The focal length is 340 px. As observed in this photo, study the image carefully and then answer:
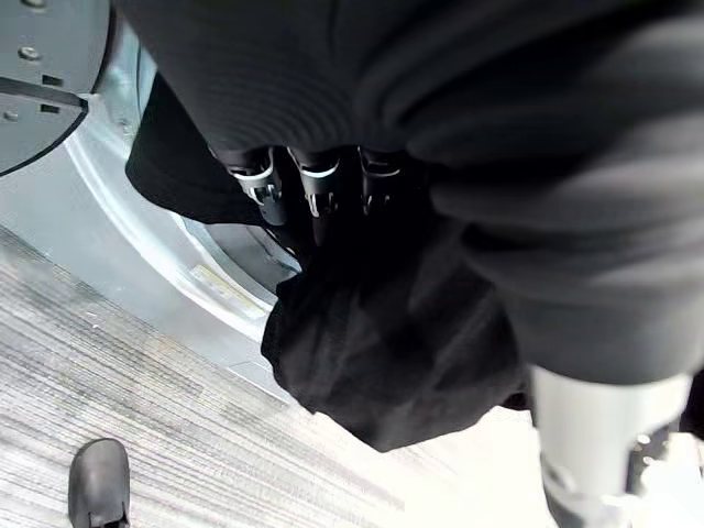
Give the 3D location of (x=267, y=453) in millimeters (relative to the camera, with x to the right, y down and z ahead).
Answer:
(-164, 302, 609)

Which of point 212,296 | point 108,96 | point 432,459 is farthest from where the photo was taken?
point 432,459

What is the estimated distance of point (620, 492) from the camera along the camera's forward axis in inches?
3.09

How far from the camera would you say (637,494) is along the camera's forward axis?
0.258ft

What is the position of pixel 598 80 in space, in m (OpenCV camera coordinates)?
(0.031, -0.027, 0.045)

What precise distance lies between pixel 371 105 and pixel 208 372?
58.0cm

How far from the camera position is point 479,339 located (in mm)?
132

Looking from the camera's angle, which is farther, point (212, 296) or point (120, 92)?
point (212, 296)

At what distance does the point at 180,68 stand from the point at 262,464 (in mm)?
653

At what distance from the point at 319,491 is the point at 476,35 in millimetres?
765

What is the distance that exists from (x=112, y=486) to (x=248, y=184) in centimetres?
49.6

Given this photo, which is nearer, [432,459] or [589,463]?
[589,463]

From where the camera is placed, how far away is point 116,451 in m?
0.446

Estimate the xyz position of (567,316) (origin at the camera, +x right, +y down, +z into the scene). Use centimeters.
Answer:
(3.9, 0.6, 6.4)

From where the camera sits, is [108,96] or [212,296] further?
[212,296]

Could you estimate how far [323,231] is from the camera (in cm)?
15.4

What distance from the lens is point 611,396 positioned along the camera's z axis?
6.7cm

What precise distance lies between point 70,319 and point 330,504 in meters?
0.553

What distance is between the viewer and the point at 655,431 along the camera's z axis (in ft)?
0.251

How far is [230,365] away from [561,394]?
529 mm

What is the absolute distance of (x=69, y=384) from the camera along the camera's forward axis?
1.453 ft

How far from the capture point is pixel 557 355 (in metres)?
0.070

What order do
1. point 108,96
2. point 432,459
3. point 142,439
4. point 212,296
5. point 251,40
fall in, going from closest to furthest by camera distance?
point 251,40, point 108,96, point 212,296, point 142,439, point 432,459
